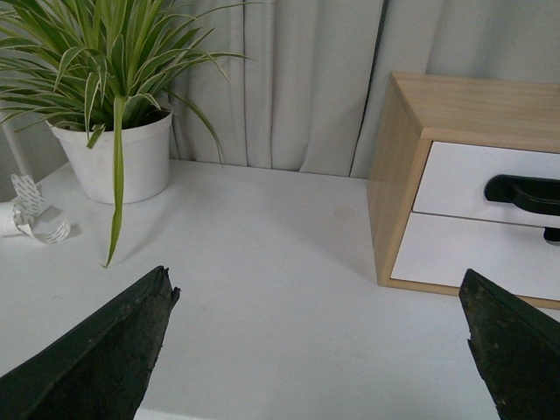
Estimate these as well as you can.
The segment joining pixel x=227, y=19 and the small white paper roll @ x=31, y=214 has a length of 441 millimeters.
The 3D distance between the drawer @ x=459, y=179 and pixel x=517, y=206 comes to 58 millimeters.
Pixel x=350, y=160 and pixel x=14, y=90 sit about 550 millimeters from each other.
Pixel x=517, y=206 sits 338 millimeters from the camera.
